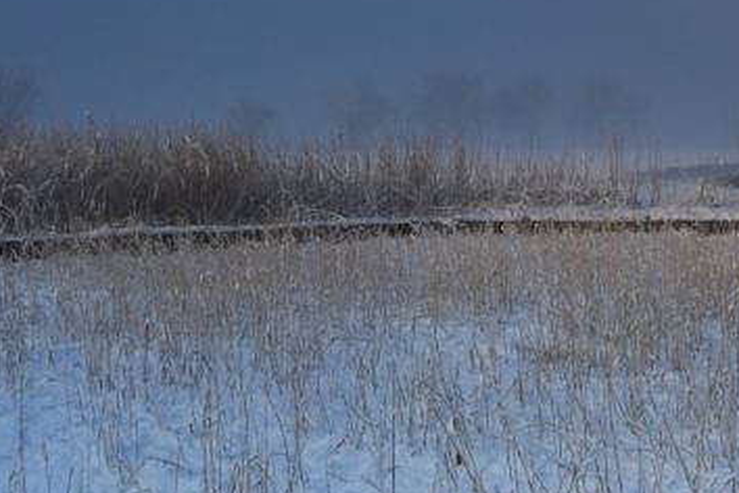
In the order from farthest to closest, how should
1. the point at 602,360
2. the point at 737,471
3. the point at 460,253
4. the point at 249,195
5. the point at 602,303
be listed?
the point at 249,195
the point at 460,253
the point at 602,303
the point at 602,360
the point at 737,471

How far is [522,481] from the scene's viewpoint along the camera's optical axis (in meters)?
4.12

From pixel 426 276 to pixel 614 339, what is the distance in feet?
6.73

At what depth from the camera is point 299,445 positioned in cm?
432

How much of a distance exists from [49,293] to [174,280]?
96 centimetres

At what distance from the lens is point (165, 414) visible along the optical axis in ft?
16.6

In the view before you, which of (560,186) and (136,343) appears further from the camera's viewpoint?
(560,186)

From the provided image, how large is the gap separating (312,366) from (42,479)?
5.18 ft

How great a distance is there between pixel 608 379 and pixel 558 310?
5.14 feet

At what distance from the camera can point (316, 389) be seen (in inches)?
203

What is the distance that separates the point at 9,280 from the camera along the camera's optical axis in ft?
25.4

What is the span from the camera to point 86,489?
4.25 metres

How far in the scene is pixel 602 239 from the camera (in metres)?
9.11

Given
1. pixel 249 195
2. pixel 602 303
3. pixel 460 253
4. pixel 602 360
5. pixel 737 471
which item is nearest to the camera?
pixel 737 471

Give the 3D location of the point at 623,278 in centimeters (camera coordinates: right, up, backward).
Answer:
(187, -24, -715)

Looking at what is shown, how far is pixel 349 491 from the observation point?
4.11 metres

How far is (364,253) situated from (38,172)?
5.22 metres

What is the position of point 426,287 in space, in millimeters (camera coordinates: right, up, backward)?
(432, -288, -7263)

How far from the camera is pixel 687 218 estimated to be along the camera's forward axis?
10734 mm

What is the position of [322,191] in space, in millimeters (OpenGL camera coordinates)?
(-589, 741, -13105)

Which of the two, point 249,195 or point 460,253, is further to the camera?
point 249,195

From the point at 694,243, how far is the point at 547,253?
133cm
